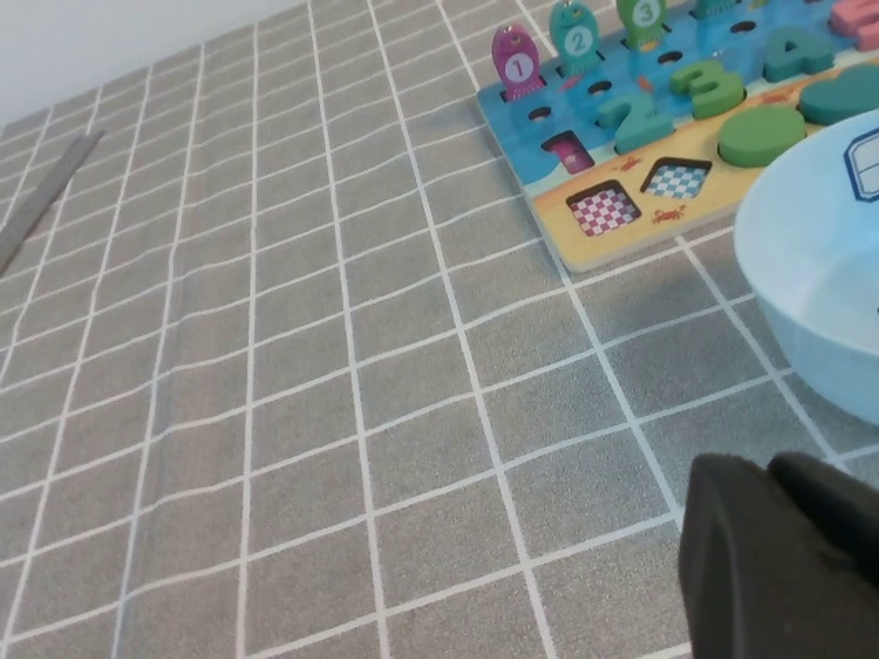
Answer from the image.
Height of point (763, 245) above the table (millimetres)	32
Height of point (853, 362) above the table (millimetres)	39
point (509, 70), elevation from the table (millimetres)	21
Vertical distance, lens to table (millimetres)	219
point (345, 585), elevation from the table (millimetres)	0
